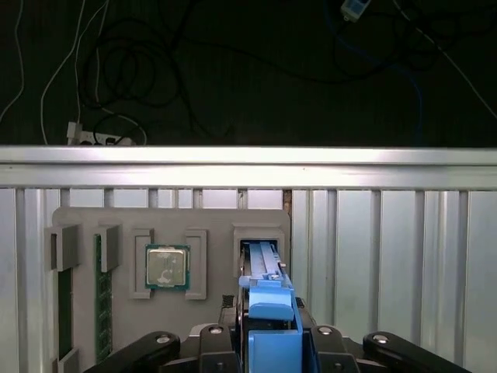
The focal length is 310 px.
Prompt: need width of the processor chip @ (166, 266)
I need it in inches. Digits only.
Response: 1.4

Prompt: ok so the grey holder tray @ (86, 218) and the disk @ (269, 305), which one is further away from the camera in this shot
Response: grey holder tray

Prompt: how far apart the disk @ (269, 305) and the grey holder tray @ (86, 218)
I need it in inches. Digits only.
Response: 8.1

